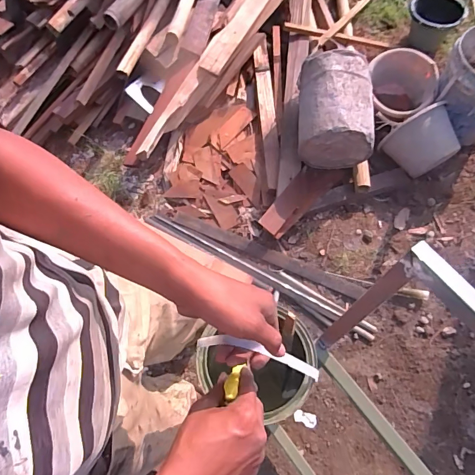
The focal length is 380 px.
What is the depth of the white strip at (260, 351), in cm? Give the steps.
Edges: (200, 338), (318, 371)
Real span ≈ 15.3 cm
Span in pixels = √((318 - 200)² + (371 - 338)²) = 123 px
Distance from the camera = focal length · real span / span in pixels = 380 · 15.3 / 123 = 47.3 cm
